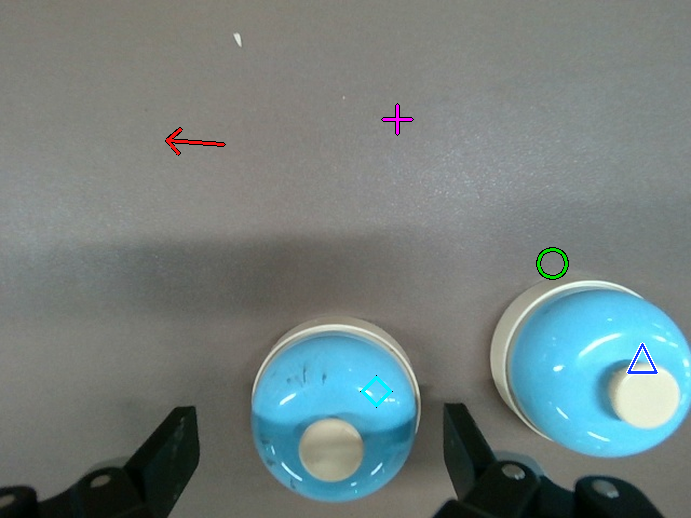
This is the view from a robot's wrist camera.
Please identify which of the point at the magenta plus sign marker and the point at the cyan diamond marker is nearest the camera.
The point at the cyan diamond marker.
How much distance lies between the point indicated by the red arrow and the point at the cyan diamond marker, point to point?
4.8 in.
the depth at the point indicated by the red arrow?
6.3 in.
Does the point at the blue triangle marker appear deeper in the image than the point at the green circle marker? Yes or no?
No.
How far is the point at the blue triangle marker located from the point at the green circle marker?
1.8 in.
